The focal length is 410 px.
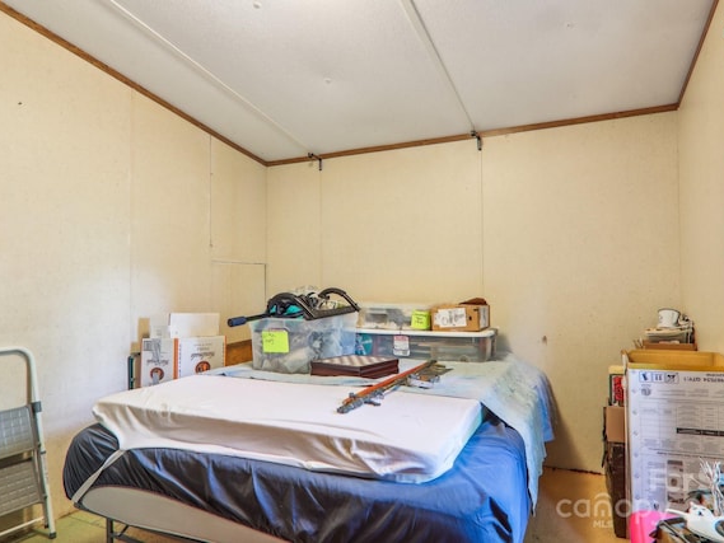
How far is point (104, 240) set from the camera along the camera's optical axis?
2.54 m

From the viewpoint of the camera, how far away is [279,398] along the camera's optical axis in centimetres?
178

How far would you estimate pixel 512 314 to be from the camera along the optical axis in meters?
3.17

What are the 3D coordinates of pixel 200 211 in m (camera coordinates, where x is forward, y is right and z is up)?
(3.28, -1.27, 0.47)

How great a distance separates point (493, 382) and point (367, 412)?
2.65ft

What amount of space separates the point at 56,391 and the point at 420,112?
113 inches

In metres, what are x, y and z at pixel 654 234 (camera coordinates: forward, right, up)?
(2.80, 2.04, 0.26)

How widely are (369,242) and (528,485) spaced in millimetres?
2436

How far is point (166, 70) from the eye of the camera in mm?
2524

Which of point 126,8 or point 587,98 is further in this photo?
point 587,98

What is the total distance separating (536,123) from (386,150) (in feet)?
4.08

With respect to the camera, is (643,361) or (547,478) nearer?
(643,361)

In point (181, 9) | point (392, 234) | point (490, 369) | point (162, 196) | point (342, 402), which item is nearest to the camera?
point (342, 402)

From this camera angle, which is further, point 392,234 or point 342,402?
point 392,234

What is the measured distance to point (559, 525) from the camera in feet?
7.20

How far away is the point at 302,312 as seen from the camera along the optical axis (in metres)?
2.38

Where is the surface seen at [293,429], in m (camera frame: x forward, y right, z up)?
(1.40, -0.23, -0.54)

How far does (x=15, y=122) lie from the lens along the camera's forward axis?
2.13 metres

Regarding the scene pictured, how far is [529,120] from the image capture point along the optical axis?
3.07 meters

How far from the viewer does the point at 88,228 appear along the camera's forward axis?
96.5 inches

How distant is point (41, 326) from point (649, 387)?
9.78 ft

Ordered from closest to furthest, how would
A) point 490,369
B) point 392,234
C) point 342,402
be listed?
point 342,402 → point 490,369 → point 392,234

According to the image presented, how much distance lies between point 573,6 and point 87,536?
3499mm
